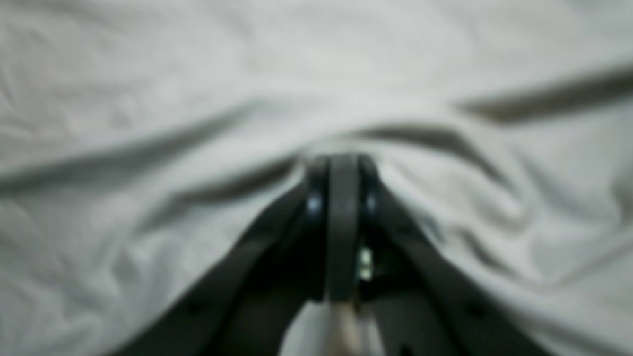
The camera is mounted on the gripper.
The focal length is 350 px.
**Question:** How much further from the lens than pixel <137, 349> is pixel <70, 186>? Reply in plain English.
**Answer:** My estimate is 13.2cm.

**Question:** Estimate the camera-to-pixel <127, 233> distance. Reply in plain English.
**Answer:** Close to 17.5cm.

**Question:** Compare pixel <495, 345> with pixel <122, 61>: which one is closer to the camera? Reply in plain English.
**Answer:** Looks like pixel <495, 345>.

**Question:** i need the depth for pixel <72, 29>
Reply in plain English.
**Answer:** About 18.9cm.

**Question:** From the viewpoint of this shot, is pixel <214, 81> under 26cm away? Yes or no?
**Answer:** Yes

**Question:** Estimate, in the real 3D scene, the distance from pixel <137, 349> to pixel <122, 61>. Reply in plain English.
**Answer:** Roughly 16.5cm in a straight line.

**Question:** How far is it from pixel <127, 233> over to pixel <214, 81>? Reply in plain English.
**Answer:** approx 8.6cm

